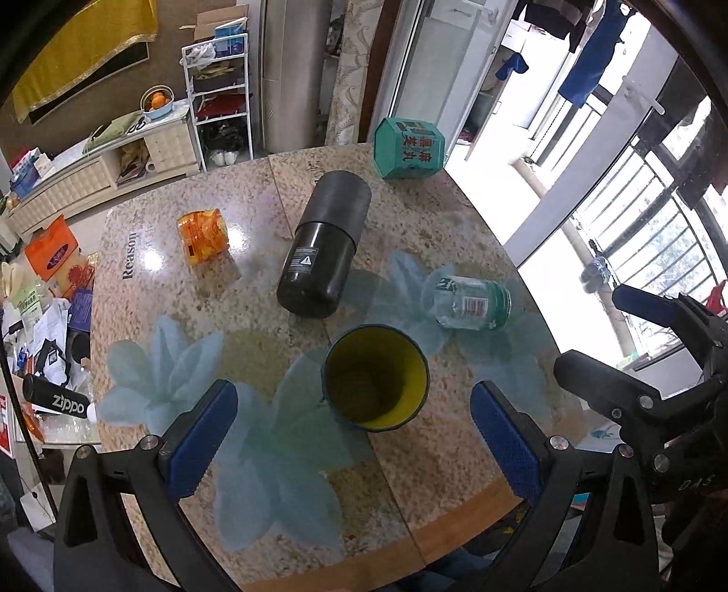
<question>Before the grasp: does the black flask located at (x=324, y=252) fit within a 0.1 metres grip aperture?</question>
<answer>Yes.</answer>
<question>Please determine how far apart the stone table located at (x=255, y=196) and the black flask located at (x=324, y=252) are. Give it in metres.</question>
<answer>0.201</answer>
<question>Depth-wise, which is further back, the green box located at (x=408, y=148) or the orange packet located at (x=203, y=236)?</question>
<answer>green box</answer>
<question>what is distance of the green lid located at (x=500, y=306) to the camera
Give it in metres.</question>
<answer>0.297</answer>
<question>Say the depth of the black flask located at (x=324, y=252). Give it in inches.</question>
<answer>10.9</answer>
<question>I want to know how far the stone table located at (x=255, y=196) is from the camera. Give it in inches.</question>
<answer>15.2</answer>
